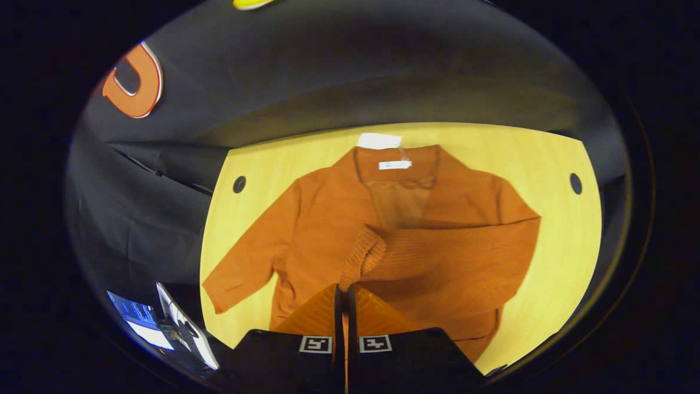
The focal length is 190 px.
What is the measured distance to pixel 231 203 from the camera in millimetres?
485

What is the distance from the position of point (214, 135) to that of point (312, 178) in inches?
11.28

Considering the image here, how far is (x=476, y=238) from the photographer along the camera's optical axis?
0.23 meters

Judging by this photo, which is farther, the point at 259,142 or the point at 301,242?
the point at 259,142

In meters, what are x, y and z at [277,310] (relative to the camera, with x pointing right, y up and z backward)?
(-0.149, -0.267, -0.307)

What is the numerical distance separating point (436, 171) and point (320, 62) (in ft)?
0.87

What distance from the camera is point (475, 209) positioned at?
258mm

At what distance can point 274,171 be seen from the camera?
454 millimetres

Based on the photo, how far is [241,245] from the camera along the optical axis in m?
0.41

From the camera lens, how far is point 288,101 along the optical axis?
10.47 inches

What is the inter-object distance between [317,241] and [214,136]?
0.38 m

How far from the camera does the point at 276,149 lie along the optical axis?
47.9 centimetres

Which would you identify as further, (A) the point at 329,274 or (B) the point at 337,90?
(A) the point at 329,274

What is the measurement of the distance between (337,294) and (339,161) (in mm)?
299

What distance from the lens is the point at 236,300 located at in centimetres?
36.2

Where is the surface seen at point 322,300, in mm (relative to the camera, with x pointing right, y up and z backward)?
(-18, -77, -106)

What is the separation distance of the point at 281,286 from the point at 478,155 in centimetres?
48.2

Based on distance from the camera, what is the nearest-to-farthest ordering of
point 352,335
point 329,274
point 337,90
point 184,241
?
point 352,335 < point 337,90 < point 329,274 < point 184,241

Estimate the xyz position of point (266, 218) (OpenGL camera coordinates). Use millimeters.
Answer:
(-188, -55, -400)

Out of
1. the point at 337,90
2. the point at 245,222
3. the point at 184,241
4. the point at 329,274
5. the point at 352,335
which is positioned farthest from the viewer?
the point at 184,241

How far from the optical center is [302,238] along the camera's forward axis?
1.133 feet

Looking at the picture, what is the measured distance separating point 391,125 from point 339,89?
171 millimetres

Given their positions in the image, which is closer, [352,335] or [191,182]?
[352,335]
